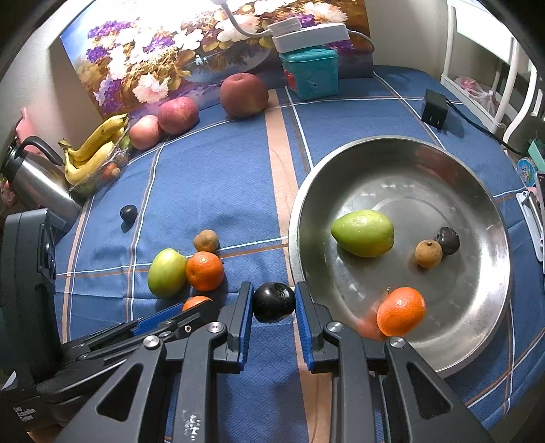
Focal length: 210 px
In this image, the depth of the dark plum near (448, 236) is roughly 140 mm.
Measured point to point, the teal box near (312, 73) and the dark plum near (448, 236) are 283 mm apart.
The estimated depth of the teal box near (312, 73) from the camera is 243 mm.
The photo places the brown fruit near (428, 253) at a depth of 138 mm.
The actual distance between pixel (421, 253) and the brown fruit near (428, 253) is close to 7 mm.
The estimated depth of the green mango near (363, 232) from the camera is 148 mm.
